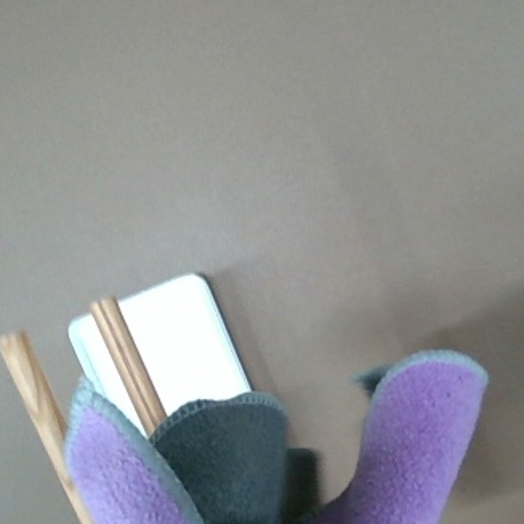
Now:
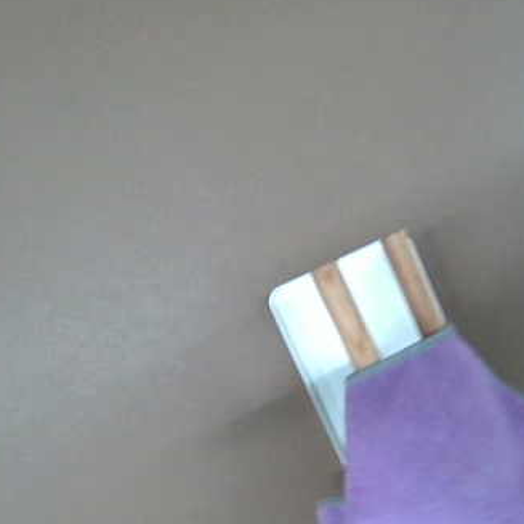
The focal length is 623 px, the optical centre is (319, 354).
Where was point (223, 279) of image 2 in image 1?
[31, 306]
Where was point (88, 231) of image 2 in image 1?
out of view
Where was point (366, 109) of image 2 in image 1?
[163, 142]
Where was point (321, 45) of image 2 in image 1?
[118, 74]
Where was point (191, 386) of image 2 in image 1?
[6, 404]
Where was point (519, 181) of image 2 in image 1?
[322, 223]
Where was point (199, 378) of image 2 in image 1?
[13, 398]
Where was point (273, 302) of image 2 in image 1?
[73, 332]
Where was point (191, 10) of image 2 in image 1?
out of view
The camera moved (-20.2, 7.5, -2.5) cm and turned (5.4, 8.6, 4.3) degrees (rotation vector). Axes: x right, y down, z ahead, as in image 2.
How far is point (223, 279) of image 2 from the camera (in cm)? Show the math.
Match in image 1: (31, 306)
Lens distortion: small
Corrected for the turn = (31, 306) rotated by (-5.4, -8.6, -4.3) degrees = (-92, 391)
Parallax in x = -92 − 223 = -315 px
Pixels from centre = -92 − 319 = -411 px
Depth = (focal length × move right − pixels from centre × move ahead) ÷ parallax = (623 × (-20.2) − (-411) × (-2.5)) ÷ (-315) = (-12584.6 − 1027.5) ÷ (-315) = -13612.1 ÷ (-315) = 43.2 cm
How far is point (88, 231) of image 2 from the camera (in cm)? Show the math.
Match in image 1: out of view, so can't triangulate
Depth by eye ≈ 42.2 cm
